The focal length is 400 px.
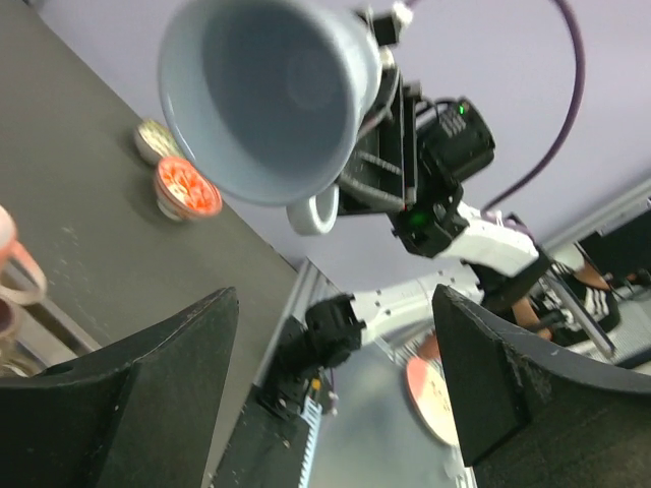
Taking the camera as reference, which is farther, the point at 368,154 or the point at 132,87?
the point at 132,87

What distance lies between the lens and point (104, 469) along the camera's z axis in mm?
69

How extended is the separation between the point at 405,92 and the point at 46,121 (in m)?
0.539

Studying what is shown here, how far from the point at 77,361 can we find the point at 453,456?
954 mm

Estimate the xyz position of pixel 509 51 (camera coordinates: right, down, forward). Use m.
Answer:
(0.301, -0.326, 0.663)

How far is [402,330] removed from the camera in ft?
3.105

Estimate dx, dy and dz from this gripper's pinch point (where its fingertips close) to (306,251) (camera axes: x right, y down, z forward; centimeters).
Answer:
(-5.6, -0.3, 75.9)

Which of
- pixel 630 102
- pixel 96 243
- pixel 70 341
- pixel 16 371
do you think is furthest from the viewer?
pixel 630 102

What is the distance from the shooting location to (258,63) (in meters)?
0.175

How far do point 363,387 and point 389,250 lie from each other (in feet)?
0.971

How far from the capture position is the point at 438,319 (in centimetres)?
14.0

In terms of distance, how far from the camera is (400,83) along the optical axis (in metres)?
0.283

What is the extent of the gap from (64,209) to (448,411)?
88.2 cm

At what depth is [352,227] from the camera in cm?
86.6

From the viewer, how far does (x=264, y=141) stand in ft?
0.607

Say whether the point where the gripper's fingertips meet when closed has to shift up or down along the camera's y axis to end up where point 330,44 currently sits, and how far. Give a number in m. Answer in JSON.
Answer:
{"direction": "up", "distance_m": 0.088}

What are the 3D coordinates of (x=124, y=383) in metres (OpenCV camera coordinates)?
(-0.037, 0.025, 0.072)

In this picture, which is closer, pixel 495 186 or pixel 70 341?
pixel 70 341

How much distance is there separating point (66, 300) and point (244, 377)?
246mm

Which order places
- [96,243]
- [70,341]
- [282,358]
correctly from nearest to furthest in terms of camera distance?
1. [70,341]
2. [96,243]
3. [282,358]

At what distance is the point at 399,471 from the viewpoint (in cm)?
69.0

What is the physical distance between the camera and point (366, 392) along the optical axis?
76.6 cm

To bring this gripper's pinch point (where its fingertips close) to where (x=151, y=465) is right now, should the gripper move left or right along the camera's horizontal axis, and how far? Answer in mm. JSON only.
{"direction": "left", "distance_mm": 38}

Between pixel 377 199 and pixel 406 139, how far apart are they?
6.9cm

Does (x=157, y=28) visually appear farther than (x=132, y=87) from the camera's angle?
No

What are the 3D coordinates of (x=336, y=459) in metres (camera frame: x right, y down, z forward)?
(0.008, 0.323, 0.594)

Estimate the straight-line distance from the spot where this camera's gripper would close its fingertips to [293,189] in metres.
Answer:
0.050
